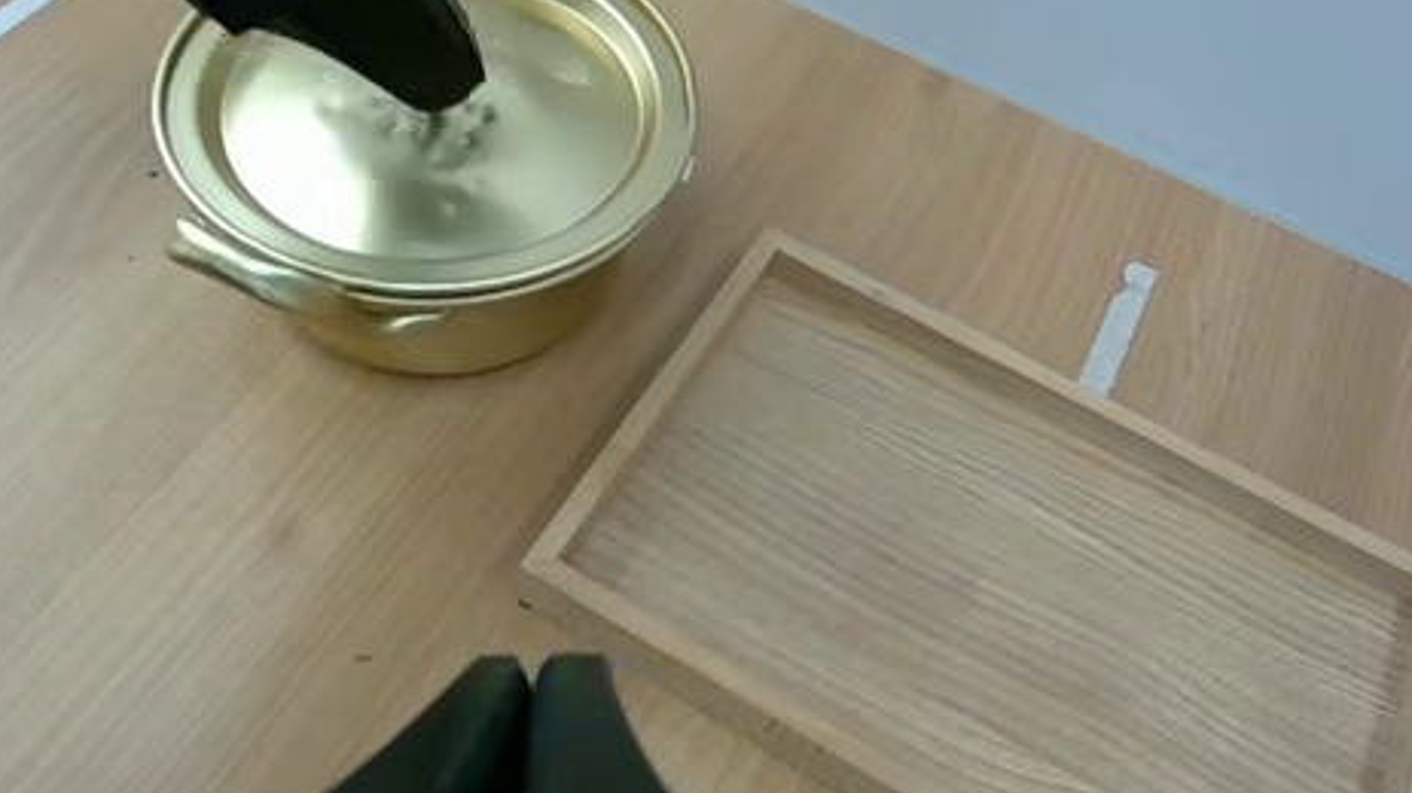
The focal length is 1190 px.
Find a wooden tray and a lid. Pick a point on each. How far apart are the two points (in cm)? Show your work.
Wooden tray: at (1129, 678), depth ≈ 36.3 cm
Lid: at (526, 184), depth ≈ 36.1 cm
Gap in the image plane ≈ 23.9 cm
Depth gap = 36.3 - 36.1 = 0.2 cm
Distance = √(gap in the image plane² + depth gap²) = √(23.9² + 0.2²) = 23.9 cm
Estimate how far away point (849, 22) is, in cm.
52.9
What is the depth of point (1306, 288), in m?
0.47
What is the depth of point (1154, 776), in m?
0.35
